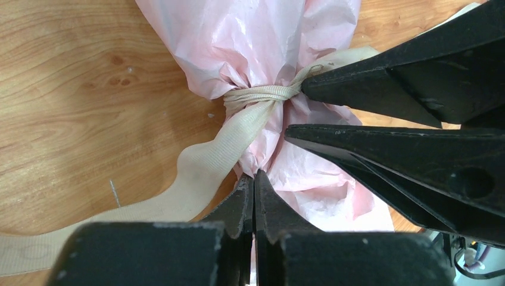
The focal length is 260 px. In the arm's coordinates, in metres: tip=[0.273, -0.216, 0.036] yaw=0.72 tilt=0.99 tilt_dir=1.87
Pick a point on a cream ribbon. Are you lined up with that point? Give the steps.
Cream ribbon: at (207, 160)
Where the gripper would land if lowered straight down: (254, 175)
Error right in the picture ≈ -0.036 m
Error up in the picture ≈ 0.012 m
Picture right, in the arm's axes = (cos(yaw), sin(yaw)) = (cos(0.72), sin(0.72)) = (0.752, 0.659)
Picture up, in the arm's axes = (-sin(yaw), cos(yaw)) = (-0.659, 0.752)
Move = error right · picture right + error up · picture up = -0.036 · (0.752, 0.659) + 0.012 · (-0.659, 0.752) = (-0.035, -0.015) m
Target = tip + move = (0.273, -0.216) + (-0.035, -0.015) = (0.238, -0.231) m
Distance to move = √((-0.035)² + (-0.015)²) = 0.038 m
Lined up (within 0.02 m)? 0.038 ≥ 0.02, so no
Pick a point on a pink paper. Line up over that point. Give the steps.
Pink paper: at (240, 43)
Where the gripper would land if lowered straight down: (254, 175)
Error right in the picture ≈ -0.026 m
Error up in the picture ≈ 0.063 m
Picture right, in the arm's axes = (cos(yaw), sin(yaw)) = (cos(0.72), sin(0.72)) = (0.752, 0.659)
Picture up, in the arm's axes = (-sin(yaw), cos(yaw)) = (-0.659, 0.752)
Move = error right · picture right + error up · picture up = -0.026 · (0.752, 0.659) + 0.063 · (-0.659, 0.752) = (-0.061, 0.030) m
Target = tip + move = (0.273, -0.216) + (-0.061, 0.030) = (0.212, -0.186) m
Distance to move = √((-0.061)² + 0.030²) = 0.068 m
Lined up already (within 0.02 m)? 0.068 ≥ 0.02, so no
